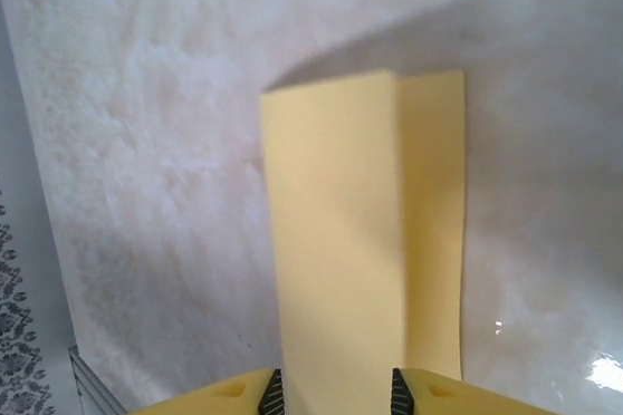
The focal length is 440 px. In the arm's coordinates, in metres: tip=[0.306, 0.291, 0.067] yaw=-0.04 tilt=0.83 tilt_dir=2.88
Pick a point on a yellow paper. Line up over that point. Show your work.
Yellow paper: at (346, 141)
Where the gripper would land: (479, 302)
Offset right in the picture ≈ -0.049 m
Offset up in the picture ≈ 0.044 m
Picture right, in the arm's axes = (cos(yaw), sin(yaw)) = (cos(-0.04), sin(-0.04)) = (0.999, -0.040)
Picture up, in the arm's axes = (-sin(yaw), cos(yaw)) = (0.040, 0.999)
Move = offset right * picture right + offset up * picture up = -0.049 * (0.999, -0.040) + 0.044 * (0.040, 0.999) = (-0.047, 0.046) m
New position = tip + move = (0.306, 0.291) + (-0.047, 0.046) = (0.259, 0.337) m
Length of the move = sqrt((-0.047)^2 + 0.046^2) = 0.066 m
Lined up before the move (within 0.02 m)? 0.066 >= 0.02, so no
